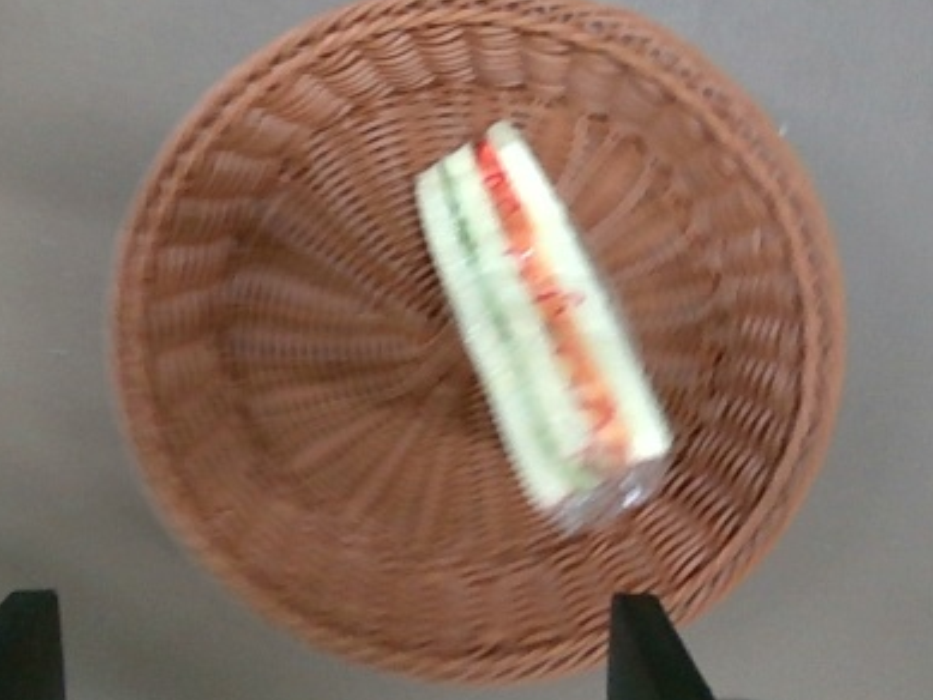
Question: Straight-line distance, gripper fingertips to the basket located at (265,415), in cm?
Answer: ~27.1 cm

Question: Is the target, the sandwich located at (536,320), left or right of where the fingers are?
Answer: right

Question: For pointing straight at the sandwich located at (536,320), is the needed shift up or down in the camera frame?
Answer: up

Question: How far ahead along the tool axis is the sandwich located at (536,320) from the TCP, in cm?
Answer: ~16.7 cm

